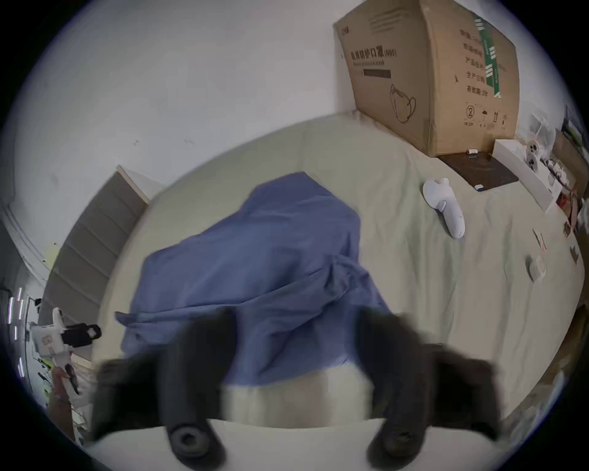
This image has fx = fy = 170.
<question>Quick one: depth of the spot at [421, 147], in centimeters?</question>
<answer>Close to 37.3 centimeters.</answer>
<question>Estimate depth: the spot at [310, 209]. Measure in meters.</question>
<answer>Approximately 0.347 meters.</answer>
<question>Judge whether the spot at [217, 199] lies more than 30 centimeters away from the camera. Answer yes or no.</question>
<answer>yes</answer>
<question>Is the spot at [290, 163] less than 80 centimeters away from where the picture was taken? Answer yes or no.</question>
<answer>yes</answer>
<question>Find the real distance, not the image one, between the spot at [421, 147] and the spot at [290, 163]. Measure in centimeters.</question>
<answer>Roughly 40.2 centimeters.</answer>
